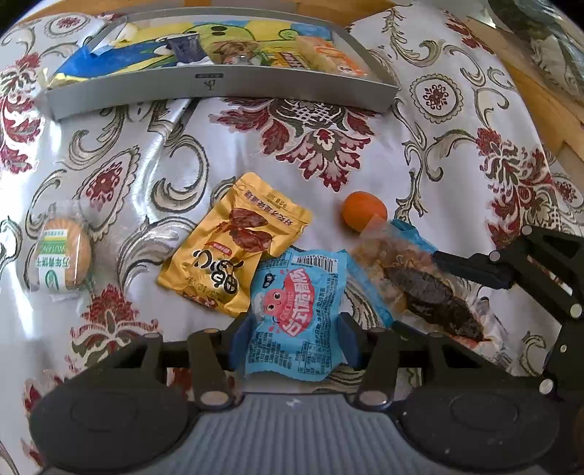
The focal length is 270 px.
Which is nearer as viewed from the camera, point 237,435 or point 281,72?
point 237,435

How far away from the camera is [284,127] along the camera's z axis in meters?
0.211

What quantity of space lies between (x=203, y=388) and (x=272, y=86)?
232mm

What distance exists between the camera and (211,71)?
0.584 feet

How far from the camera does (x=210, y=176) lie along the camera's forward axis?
18.3 cm

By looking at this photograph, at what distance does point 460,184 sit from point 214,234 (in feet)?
0.743

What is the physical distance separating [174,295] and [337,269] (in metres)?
0.106

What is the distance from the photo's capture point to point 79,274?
0.431 ft

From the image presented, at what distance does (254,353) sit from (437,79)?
35.2 centimetres

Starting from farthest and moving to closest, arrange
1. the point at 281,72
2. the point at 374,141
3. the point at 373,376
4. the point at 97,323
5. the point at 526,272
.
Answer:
the point at 374,141 > the point at 281,72 > the point at 97,323 > the point at 526,272 > the point at 373,376

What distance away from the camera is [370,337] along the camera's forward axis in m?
0.097

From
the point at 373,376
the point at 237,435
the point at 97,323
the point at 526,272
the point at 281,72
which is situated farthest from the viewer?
the point at 281,72

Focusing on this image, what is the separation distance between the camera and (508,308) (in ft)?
0.580

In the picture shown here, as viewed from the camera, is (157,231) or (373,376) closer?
(373,376)

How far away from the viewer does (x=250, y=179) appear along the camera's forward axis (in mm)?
192

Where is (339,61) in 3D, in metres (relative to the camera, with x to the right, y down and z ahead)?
(0.046, -0.198, 0.226)

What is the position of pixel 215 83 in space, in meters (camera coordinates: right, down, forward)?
(-0.067, -0.145, 0.191)

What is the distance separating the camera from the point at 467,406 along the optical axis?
0.049 meters

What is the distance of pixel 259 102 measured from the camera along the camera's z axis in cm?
21.5

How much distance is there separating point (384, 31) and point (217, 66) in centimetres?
28.2

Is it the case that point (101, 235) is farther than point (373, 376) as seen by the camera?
Yes

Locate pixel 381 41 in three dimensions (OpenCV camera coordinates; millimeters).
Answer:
(123, -301, 281)

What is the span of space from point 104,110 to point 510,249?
1.162 ft
